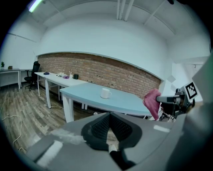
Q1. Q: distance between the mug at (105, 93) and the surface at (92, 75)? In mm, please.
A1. My estimate is 800 millimeters.

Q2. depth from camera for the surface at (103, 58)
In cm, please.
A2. That's 106.1 centimeters.

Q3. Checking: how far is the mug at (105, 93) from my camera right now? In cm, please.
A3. The camera is 49.3 centimeters from the mug at (105, 93).

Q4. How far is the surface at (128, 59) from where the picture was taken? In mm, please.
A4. Close to 937 millimeters.

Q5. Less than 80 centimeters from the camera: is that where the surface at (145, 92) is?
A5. no

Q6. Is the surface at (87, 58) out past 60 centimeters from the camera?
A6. yes

